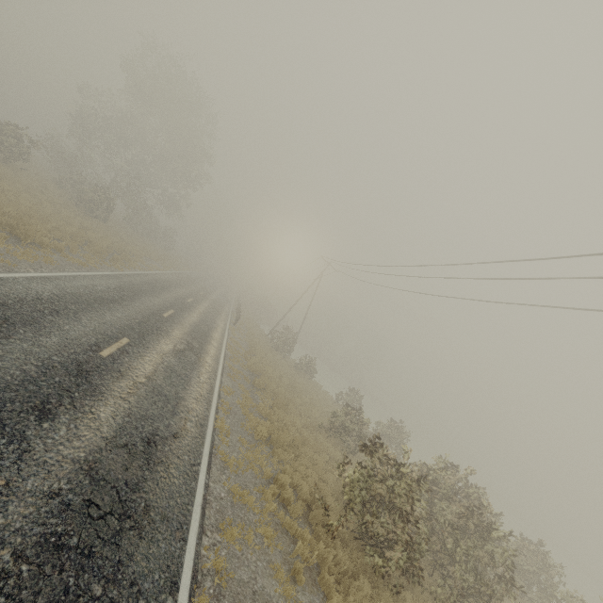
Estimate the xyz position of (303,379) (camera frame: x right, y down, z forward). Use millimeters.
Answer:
(206, 6792, 26344)

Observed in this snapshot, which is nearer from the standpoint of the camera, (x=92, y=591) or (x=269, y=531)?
(x=92, y=591)

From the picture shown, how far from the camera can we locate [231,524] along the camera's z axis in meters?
6.43

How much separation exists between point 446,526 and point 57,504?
35.3 ft

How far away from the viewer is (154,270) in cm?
2584

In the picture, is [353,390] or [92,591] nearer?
[92,591]

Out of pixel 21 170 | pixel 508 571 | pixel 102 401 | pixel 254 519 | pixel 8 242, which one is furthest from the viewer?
pixel 21 170

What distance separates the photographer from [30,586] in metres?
3.29

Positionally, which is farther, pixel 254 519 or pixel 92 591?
pixel 254 519

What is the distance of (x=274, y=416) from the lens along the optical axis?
42.0ft

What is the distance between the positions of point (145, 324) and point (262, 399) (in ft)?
21.5

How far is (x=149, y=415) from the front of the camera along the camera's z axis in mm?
7344

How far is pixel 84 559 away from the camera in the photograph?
3.86m

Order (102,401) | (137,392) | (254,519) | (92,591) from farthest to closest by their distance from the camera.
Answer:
(137,392) > (254,519) > (102,401) > (92,591)

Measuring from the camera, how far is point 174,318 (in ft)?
52.6

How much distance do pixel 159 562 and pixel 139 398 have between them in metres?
4.01

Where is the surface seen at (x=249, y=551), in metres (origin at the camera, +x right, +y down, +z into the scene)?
(-1.06, 5.07, 6.11)
